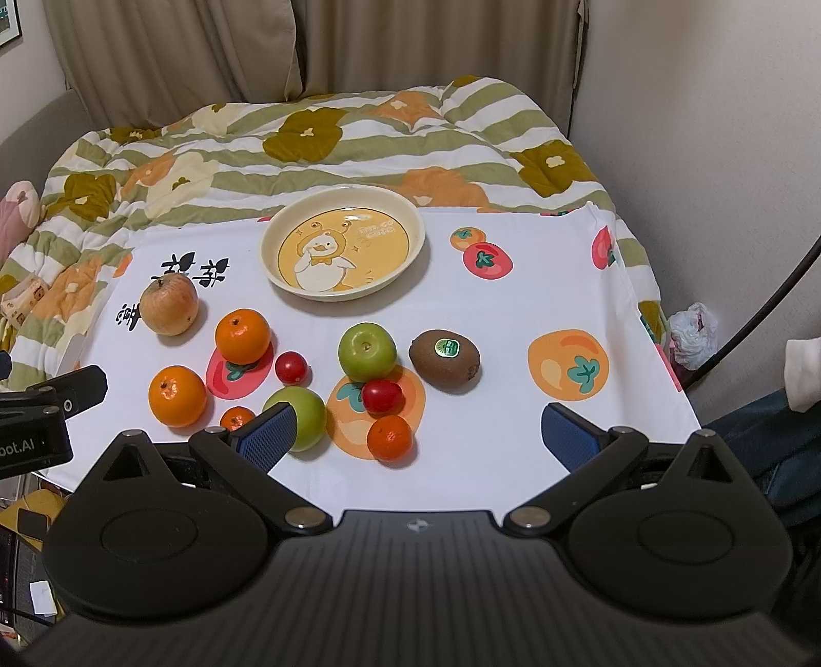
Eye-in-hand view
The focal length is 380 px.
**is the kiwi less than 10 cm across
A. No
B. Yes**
B. Yes

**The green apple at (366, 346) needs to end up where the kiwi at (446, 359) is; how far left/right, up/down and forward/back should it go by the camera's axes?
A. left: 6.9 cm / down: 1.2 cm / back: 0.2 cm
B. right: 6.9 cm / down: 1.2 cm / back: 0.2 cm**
B. right: 6.9 cm / down: 1.2 cm / back: 0.2 cm

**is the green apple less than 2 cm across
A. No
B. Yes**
A. No

